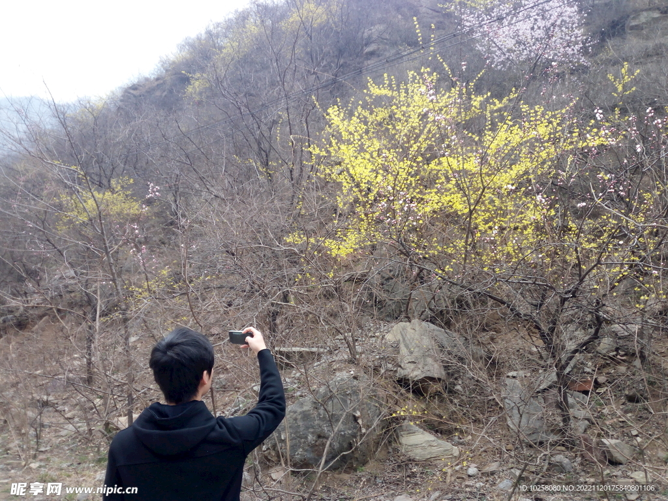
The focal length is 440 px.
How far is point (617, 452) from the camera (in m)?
4.398
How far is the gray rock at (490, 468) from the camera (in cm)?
473.8
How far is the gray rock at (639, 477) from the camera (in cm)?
400.8
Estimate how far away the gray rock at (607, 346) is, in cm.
562.1
